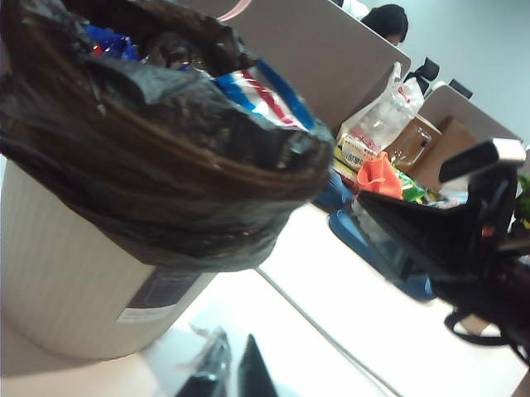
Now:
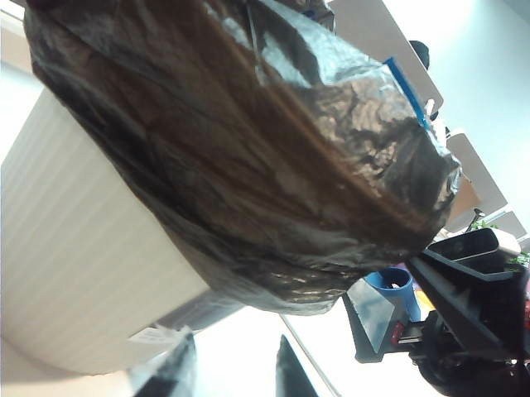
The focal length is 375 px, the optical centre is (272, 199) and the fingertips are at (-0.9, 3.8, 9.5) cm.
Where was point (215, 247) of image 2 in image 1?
[130, 231]
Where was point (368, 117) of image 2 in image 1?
[194, 117]
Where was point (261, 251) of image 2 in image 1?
[161, 226]
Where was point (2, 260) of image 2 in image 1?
[4, 275]
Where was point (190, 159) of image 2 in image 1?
[91, 174]
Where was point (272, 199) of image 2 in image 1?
[150, 187]
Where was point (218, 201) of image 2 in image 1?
[118, 198]
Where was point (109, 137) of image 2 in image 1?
[42, 173]
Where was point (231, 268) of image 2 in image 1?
[146, 243]
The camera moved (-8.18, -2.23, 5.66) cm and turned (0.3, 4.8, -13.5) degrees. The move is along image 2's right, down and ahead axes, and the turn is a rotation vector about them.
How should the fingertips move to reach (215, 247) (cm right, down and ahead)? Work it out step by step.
In image 1: (130, 231)
Lens distortion: small
With the camera's turn undone = (130, 231) rotated by (-0.3, -4.8, 13.5) degrees = (89, 195)
Shift in x = 89 − 215 = -126 px
Pixels from centre = 89 − 272 = -183 px
Depth = (focal length × move right − pixels from centre × move ahead) ÷ shift = (375 × (-8.18) − (-183) × 5.66) ÷ (-126) = (-3067.5 − (-1035.78)) ÷ (-126) = -2031.72 ÷ (-126) = 16.1 cm
Right of the camera = (x − centre x) × depth ÷ focal length = (215 − 272) × 16.1 ÷ 375 = -2.4 cm
Down from the camera = (y − centre y) × depth ÷ focal length = (247 − 199) × 16.1 ÷ 375 = 2.1 cm
From the fingertips = (right, down, depth) − fingertips = (-2.4, 2.1, 16.1) − (-0.9, 3.8, 9.5) = (-1.5, -1.7, 6.6) cm
Would closing now pinch that exact spot? no
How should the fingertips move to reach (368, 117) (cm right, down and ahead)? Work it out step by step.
In image 1: (194, 117)
Lens distortion: small
With the camera's turn undone = (194, 117) rotated by (-0.3, -4.8, 13.5) degrees = (183, 98)
Shift in x = 183 − 368 = -185 px
Pixels from centre = 183 − 272 = -89 px
Depth = (focal length × move right − pixels from centre × move ahead) ÷ shift = (375 × (-8.18) − (-89) × 5.66) ÷ (-185) = (-3067.5 − (-503.74)) ÷ (-185) = -2563.76 ÷ (-185) = 13.9 cm
Right of the camera = (x − centre x) × depth ÷ focal length = (368 − 272) × 13.9 ÷ 375 = 3.6 cm
Down from the camera = (y − centre y) × depth ÷ focal length = (117 − 199) × 13.9 ÷ 375 = -3.0 cm
From the fingertips = (right, down, depth) − fingertips = (3.6, -3.0, 13.9) − (-0.9, 3.8, 9.5) = (4.5, -6.8, 4.4) cm
Would closing now pinch that exact spot? no
